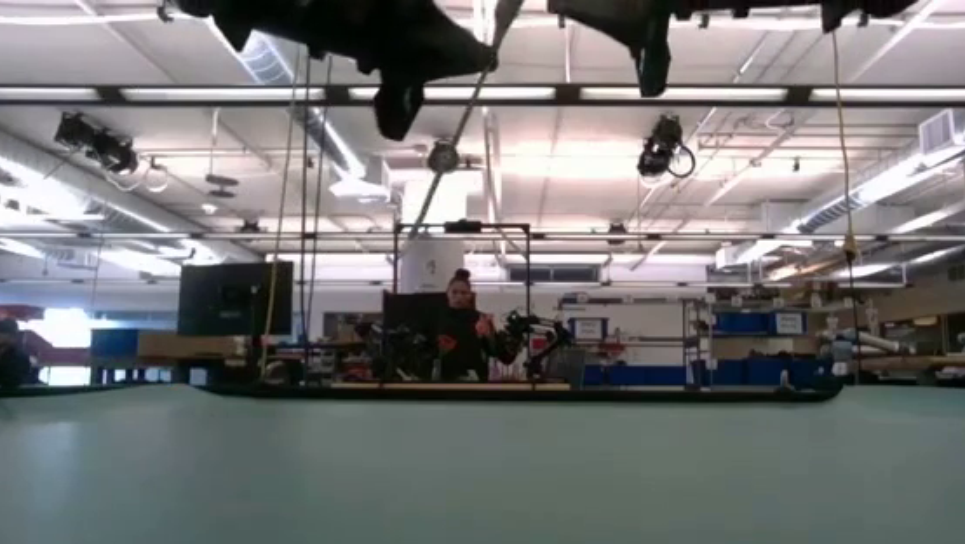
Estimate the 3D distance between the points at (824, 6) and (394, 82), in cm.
32.8
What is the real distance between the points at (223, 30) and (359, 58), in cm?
10.6
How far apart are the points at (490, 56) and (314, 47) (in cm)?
14.0
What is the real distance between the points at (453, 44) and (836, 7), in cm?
27.1
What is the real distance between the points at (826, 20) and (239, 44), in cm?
44.8
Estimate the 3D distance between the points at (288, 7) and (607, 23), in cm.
24.1
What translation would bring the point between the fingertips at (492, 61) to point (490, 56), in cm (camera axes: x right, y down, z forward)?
-0.1, -0.2, -0.5
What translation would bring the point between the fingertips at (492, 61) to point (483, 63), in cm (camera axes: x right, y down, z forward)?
-0.7, 0.3, -0.5
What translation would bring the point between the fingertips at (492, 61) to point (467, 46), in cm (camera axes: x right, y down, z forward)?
-1.8, -0.8, -0.9
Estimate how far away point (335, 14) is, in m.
0.420
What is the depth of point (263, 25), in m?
0.444
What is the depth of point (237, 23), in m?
0.446
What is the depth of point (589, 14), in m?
0.432
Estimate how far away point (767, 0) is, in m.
0.412
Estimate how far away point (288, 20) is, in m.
0.432
